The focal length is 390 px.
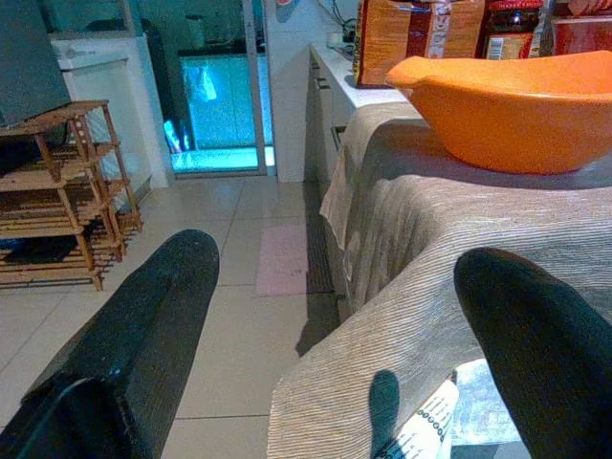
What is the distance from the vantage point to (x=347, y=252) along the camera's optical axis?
39.1 cm

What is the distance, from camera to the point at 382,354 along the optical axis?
0.607 ft

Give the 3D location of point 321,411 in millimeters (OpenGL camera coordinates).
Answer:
(6, -91, -192)

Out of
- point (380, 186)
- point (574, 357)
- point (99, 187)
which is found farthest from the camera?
point (99, 187)

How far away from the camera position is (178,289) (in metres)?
0.076

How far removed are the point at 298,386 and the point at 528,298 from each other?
0.160 metres

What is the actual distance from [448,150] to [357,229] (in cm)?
11.2

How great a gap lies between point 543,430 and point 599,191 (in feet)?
0.665

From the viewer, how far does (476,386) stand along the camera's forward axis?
0.229 meters

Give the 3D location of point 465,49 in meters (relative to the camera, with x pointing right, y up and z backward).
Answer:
(0.223, 0.257, -0.551)

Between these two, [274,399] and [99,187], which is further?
[99,187]

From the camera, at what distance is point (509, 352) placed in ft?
0.261

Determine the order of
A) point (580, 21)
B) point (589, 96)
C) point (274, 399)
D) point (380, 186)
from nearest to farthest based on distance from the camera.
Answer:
1. point (589, 96)
2. point (274, 399)
3. point (380, 186)
4. point (580, 21)

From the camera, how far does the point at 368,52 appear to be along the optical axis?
1.849 ft

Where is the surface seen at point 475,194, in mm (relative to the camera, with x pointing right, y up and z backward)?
(95, 20, -222)

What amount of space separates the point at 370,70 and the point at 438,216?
0.437 meters

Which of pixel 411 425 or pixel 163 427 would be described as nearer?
pixel 163 427

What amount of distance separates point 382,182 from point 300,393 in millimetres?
161

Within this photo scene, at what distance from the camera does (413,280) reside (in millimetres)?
187

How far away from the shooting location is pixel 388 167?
0.293 m

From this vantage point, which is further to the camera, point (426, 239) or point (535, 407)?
point (426, 239)

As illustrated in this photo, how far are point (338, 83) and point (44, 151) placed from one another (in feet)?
3.168

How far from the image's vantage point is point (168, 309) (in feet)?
0.233
